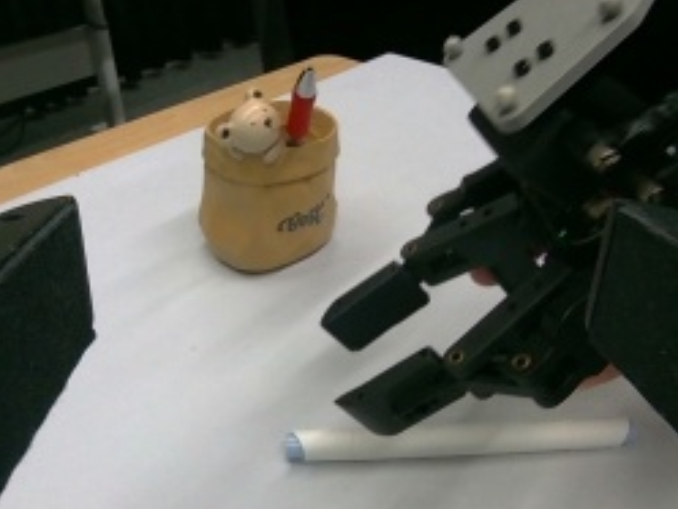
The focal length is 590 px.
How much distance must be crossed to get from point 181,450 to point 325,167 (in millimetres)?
169

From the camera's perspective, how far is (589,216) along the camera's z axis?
182mm

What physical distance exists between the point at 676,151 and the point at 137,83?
2540 mm

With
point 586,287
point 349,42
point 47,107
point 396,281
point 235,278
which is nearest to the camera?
point 586,287

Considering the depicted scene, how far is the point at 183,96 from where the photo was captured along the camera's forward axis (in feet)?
7.60

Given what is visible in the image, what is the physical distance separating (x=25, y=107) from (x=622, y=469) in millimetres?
2341

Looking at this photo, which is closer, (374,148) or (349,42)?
(374,148)

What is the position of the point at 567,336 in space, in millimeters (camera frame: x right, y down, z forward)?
(65, 23, 174)

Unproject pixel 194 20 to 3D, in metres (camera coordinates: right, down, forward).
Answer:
(-0.628, -1.015, 2.520)

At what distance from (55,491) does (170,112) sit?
437mm

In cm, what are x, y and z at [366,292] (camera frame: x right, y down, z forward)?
(1.0, 1.5, 23.7)

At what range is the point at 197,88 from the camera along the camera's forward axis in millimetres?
2392

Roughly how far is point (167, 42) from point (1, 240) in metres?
2.65

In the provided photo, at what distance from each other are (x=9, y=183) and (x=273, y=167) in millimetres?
282

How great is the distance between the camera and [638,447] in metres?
0.26

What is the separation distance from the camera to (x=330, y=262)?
36.2 centimetres

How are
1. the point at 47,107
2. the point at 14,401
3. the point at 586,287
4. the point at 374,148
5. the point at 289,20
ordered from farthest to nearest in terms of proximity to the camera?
1. the point at 47,107
2. the point at 289,20
3. the point at 374,148
4. the point at 586,287
5. the point at 14,401

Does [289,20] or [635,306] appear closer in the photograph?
[635,306]

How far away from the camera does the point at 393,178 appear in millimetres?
447

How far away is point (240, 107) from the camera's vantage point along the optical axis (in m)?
0.29

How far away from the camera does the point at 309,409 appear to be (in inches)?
10.63

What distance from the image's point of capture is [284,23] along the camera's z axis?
155.4 cm

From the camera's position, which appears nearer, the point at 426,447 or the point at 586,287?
the point at 586,287
